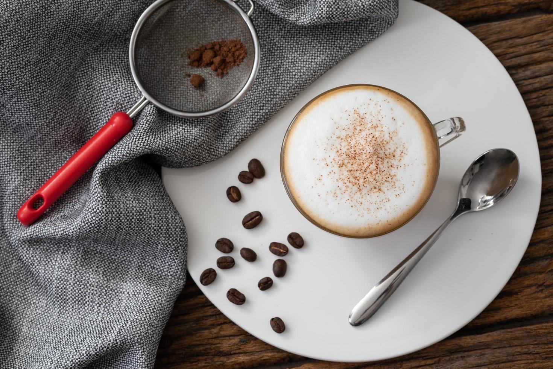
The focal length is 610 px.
From the look of it, the metal teaspoon near 470,198 is 0.378 metres from the camera.
From the viewpoint of this photo, the red sieve handle near 76,167 is 0.365 metres away.
The distance between the lens and the cocoa powder in sieve near 218,56 is 0.386 metres.
The metal teaspoon near 470,198 lies at a distance from the red sieve handle near 76,167 of about 0.240 metres.
The glass coffee cup near 363,160 lies at roughly 0.343 metres from the camera.
The spoon handle near 394,279 lies at roughly 0.374 metres from the camera.
In this image, the depth of the surface at 344,135 is roughly 0.345 metres.
